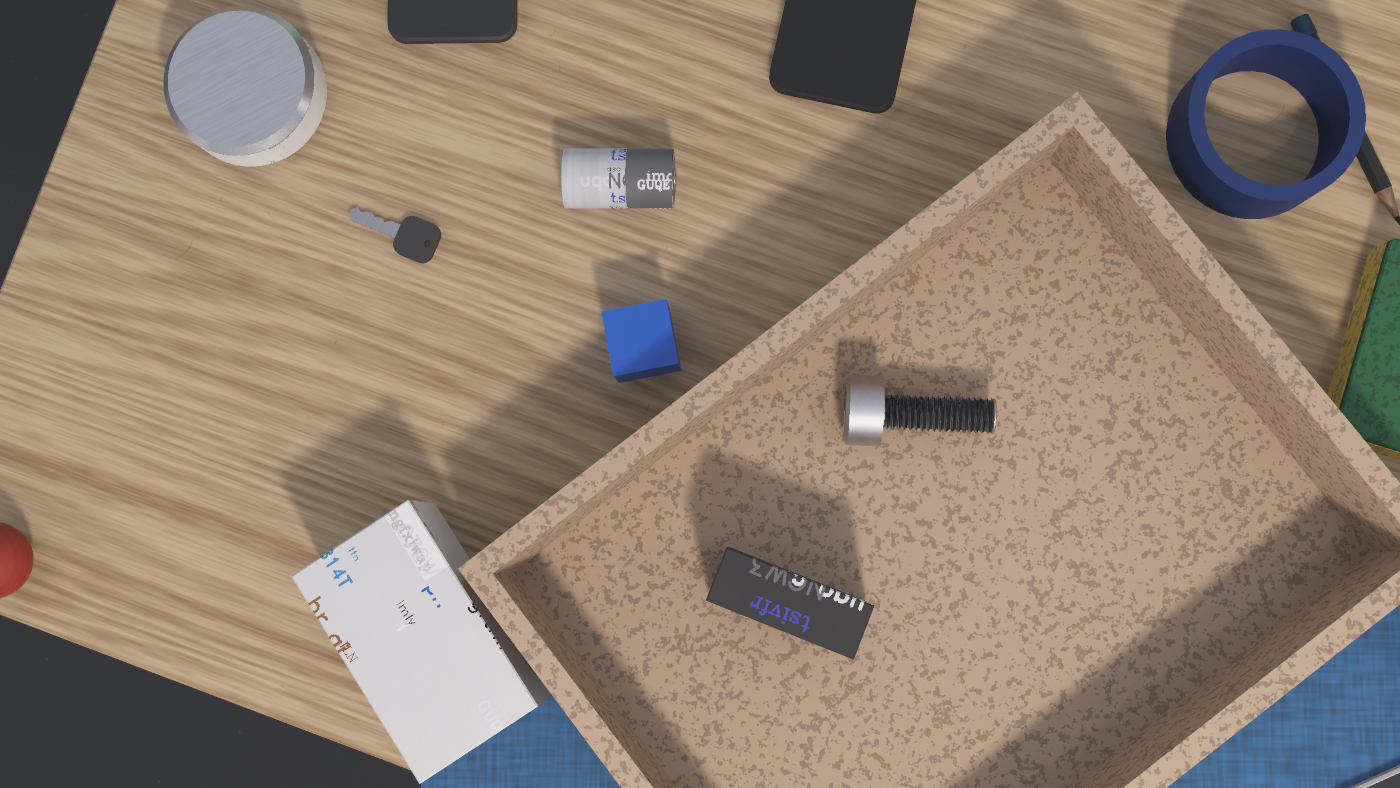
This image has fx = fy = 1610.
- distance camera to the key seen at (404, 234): 90.9 centimeters.
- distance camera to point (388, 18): 91.7 centimeters.
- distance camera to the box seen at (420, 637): 81.9 centimeters.
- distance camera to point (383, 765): 151.3 centimeters.
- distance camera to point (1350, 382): 85.2 centimeters.
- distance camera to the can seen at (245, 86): 88.8 centimeters.
